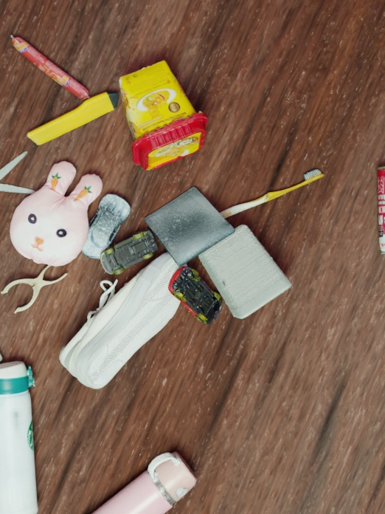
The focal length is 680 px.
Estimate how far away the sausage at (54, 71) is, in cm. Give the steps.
Edges: (10, 37), (88, 97)
Actual span across the view ≈ 15.1 cm
Span in the image = √((88 - 10)² + (97 - 37)²) = 98 px
Depth = focal length × actual span / span in the image = 680 × 15.1 / 98 = 104.8 cm
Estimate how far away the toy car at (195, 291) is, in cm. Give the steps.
Edges: (174, 272), (217, 315)
Actual span across the view ≈ 9.1 cm
Span in the image = √((217 - 174)² + (315 - 272)²) = 61 px
Depth = focal length × actual span / span in the image = 680 × 9.1 / 61 = 101.4 cm
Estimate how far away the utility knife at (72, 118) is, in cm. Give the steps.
Edges: (29, 139), (118, 93)
Actual span across the view ≈ 15.3 cm
Span in the image = √((118 - 29)² + (139 - 93)²) = 100 px
Depth = focal length × actual span / span in the image = 680 × 15.3 / 100 = 104.0 cm
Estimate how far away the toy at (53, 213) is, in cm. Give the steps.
Edges: (73, 164), (29, 259)
Actual span across the view ≈ 15.7 cm
Span in the image = √((73 - 29)² + (259 - 164)²) = 105 px
Depth = focal length × actual span / span in the image = 680 × 15.7 / 105 = 101.7 cm
